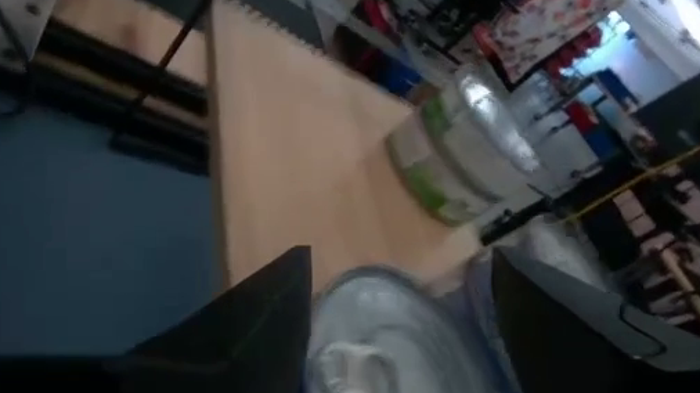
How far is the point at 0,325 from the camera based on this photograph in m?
0.233

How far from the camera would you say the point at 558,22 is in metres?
5.012

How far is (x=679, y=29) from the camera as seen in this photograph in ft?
12.067

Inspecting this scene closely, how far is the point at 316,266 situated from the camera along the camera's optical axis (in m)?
0.194

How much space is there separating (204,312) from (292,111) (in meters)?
0.191

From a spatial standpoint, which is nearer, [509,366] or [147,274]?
[509,366]

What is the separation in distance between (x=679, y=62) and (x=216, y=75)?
4657mm

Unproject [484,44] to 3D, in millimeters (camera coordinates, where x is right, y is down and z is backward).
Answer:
(1670, -1876, -5498)

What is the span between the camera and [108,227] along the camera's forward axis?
0.992ft

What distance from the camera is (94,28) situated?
0.382 m

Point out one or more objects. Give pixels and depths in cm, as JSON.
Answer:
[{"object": "green-labelled can", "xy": [458, 145], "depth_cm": 26.2}]

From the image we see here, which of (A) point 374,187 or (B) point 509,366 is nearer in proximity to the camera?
(B) point 509,366

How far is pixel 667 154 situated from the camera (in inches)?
94.00

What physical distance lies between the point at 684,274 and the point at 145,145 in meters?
2.520

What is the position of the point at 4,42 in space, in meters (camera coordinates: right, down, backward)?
(-0.229, -0.103, -0.300)

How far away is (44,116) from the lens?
31.6cm

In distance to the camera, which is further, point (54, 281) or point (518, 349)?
point (54, 281)

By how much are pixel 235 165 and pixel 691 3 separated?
4698 millimetres
